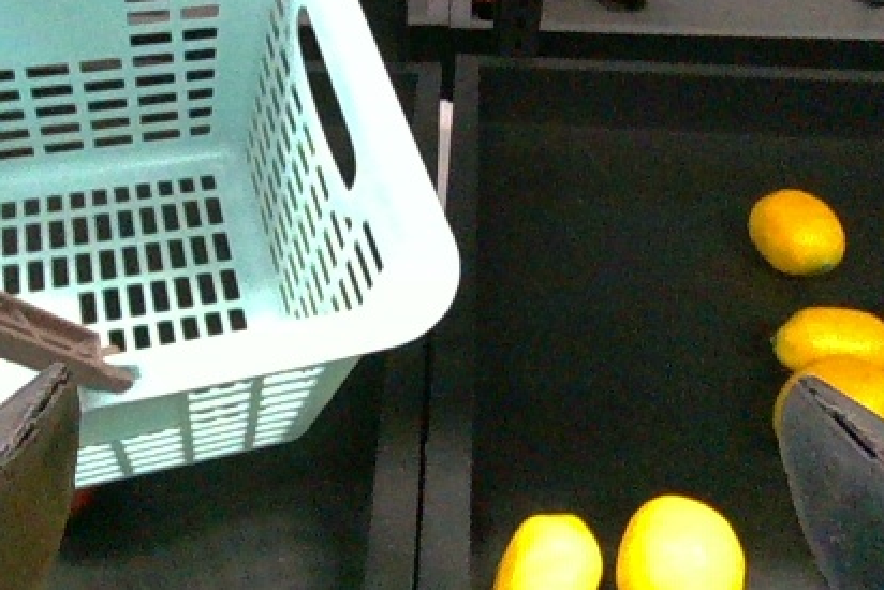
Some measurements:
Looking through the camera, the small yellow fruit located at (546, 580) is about 0.461 metres away.
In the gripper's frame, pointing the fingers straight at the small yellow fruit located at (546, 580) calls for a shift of 0.093 metres to the right and 0.335 metres down.
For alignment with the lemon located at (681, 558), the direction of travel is right.
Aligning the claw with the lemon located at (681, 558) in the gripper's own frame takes 0.165 metres to the right and 0.323 metres down.
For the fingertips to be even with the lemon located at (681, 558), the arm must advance 0.227 metres.
